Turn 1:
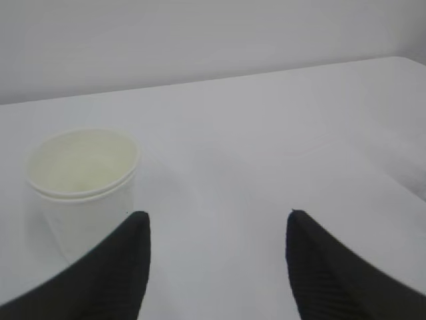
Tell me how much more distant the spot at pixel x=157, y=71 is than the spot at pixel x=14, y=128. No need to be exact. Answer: My estimate is 6 in.
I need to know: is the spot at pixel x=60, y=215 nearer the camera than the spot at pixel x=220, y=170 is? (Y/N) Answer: Y
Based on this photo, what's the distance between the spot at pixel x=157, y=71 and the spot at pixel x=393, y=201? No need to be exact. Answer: Close to 15 in.
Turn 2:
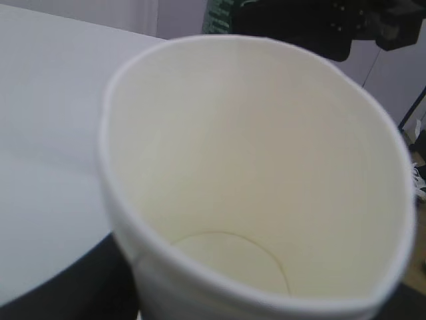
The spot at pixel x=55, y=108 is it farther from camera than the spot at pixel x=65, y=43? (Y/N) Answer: N
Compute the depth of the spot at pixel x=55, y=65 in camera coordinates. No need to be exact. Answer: The camera is 16 in from the spot at pixel x=55, y=65.
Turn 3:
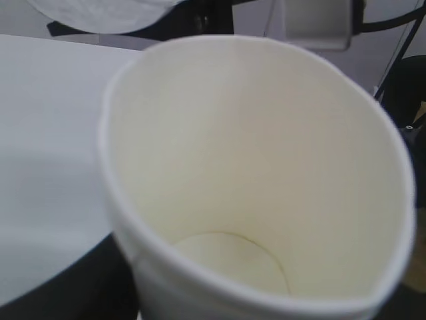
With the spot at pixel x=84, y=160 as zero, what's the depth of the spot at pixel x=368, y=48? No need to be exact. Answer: Around 50 in, I think.
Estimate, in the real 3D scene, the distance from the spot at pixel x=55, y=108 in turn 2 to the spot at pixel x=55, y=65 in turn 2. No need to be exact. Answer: Approximately 4 in.
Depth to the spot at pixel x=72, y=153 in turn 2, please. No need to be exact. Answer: I'd say 11 in.
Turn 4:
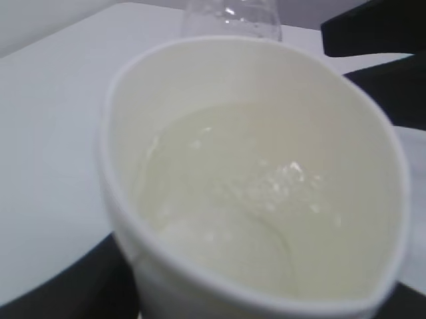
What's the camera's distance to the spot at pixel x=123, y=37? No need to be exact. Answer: 18 in or so.
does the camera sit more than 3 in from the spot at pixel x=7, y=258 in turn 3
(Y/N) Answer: Y
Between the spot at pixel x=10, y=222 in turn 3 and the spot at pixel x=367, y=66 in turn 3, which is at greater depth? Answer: the spot at pixel x=367, y=66 in turn 3
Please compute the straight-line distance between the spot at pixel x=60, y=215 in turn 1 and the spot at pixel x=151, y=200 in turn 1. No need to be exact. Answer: About 4 in apart.
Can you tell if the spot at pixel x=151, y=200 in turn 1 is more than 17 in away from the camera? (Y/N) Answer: N
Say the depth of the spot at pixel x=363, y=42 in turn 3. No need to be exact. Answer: The camera is 60 in from the spot at pixel x=363, y=42 in turn 3.
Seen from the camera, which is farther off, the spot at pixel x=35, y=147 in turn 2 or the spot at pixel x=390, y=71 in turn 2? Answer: The spot at pixel x=390, y=71 in turn 2 is further away.
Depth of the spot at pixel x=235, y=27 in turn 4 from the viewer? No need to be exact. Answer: Close to 19 in.
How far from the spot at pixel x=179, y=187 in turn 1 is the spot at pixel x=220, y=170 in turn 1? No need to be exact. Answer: About 2 in apart.
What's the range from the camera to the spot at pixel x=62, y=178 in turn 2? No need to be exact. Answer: The depth is 10 in.
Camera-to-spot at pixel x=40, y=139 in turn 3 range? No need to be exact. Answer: The depth is 12 in.
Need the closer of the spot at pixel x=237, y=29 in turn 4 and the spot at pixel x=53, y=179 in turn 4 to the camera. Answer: The spot at pixel x=53, y=179 in turn 4, I think.
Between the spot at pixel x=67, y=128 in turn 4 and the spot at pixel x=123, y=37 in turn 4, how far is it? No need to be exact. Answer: About 8 in.
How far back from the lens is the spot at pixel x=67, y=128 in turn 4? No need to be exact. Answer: 12 in from the camera.
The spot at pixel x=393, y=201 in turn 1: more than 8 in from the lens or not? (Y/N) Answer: Y
